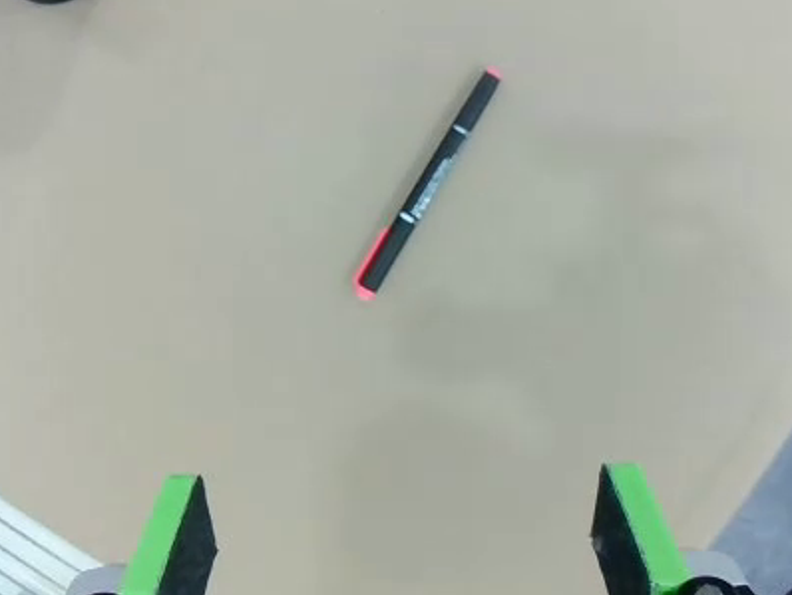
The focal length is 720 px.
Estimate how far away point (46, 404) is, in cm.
40.5
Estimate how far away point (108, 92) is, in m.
0.367
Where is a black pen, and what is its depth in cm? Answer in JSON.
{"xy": [395, 235], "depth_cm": 36.9}
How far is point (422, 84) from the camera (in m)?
0.362
